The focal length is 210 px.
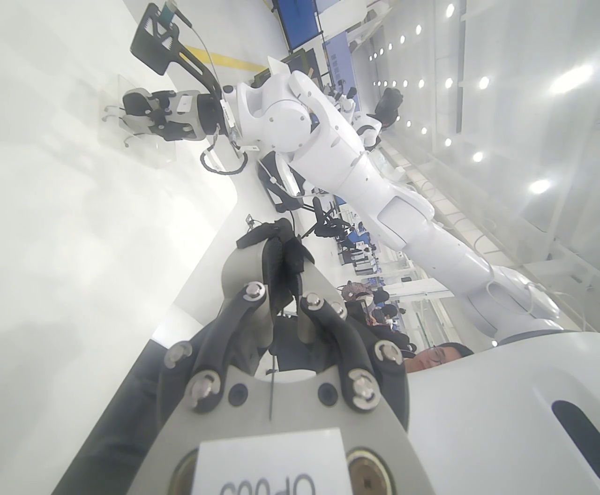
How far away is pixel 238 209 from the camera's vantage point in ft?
6.07

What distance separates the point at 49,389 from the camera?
0.20 metres

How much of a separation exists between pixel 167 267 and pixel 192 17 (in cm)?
263.9

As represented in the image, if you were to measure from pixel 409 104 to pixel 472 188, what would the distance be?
8.901 ft

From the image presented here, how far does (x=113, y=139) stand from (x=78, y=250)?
0.18 metres

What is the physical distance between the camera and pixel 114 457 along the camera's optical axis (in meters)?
0.26

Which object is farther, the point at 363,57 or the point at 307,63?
the point at 363,57

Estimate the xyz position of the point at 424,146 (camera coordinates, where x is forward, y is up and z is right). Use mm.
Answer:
(5424, 2587, 3541)

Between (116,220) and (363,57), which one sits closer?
(116,220)

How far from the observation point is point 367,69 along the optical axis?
5.60 m

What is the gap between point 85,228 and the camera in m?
0.26

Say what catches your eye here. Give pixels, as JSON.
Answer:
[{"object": "thin black zip tie", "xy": [271, 398]}]

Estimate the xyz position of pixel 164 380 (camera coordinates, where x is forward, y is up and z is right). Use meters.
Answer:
(0.067, -0.043, -0.040)

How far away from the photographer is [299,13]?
13.350ft

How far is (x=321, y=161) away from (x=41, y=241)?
0.37m

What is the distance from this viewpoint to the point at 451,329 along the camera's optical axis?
4.14 metres

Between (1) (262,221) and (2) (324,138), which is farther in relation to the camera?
(1) (262,221)

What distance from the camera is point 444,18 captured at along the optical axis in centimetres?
412.5
